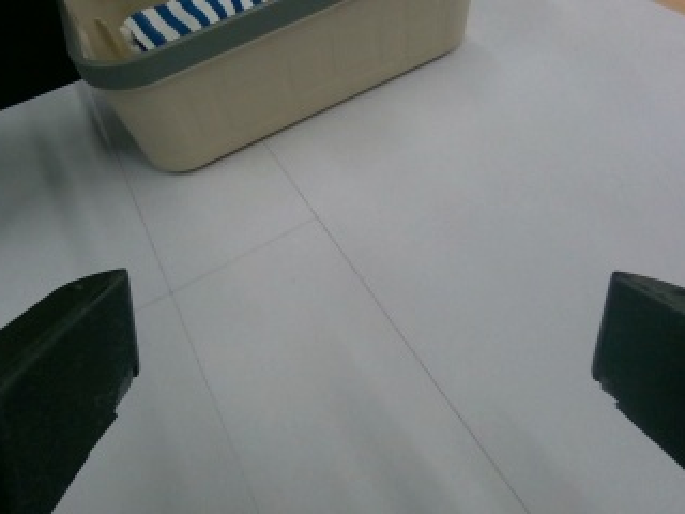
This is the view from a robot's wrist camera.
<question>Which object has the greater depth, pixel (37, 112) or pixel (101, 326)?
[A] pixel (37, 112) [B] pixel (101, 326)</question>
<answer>A</answer>
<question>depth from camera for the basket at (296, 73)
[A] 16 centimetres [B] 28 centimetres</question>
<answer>B</answer>
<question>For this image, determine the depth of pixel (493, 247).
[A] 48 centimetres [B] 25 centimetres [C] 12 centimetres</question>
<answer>B</answer>
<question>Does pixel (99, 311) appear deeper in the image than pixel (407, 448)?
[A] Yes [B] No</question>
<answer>B</answer>
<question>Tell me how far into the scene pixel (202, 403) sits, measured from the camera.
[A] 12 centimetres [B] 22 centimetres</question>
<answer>B</answer>
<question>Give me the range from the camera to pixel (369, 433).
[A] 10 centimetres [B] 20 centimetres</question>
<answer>B</answer>
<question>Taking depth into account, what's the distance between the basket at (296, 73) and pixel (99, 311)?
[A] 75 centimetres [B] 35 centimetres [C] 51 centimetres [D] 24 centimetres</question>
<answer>D</answer>
